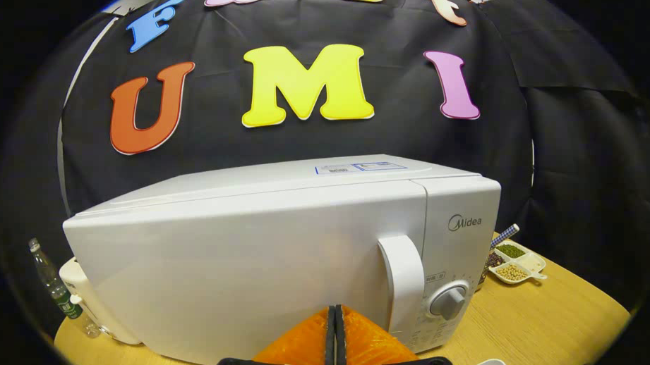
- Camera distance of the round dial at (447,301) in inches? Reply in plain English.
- The photo places the round dial at (447,301) at a depth of 5.3 inches.
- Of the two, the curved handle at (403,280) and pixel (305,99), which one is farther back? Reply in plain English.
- Of the curved handle at (403,280) and pixel (305,99), the more distant from the viewpoint is pixel (305,99).
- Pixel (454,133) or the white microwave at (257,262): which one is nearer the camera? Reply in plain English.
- Between pixel (454,133) and the white microwave at (257,262), the lens is nearest to the white microwave at (257,262).
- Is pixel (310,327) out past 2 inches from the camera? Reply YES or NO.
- YES
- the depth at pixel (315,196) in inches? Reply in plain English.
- Seen from the camera, pixel (315,196) lies at a depth of 4.7 inches.
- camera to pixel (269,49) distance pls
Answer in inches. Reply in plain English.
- From the viewpoint of this photo, pixel (269,49) is 20.5 inches away.
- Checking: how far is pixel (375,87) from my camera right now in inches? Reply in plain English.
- From the viewpoint of this photo, pixel (375,87) is 22.5 inches away.
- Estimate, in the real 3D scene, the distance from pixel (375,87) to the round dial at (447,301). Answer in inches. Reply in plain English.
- In the real scene, pixel (375,87) and the round dial at (447,301) are separated by 23.8 inches, point to point.
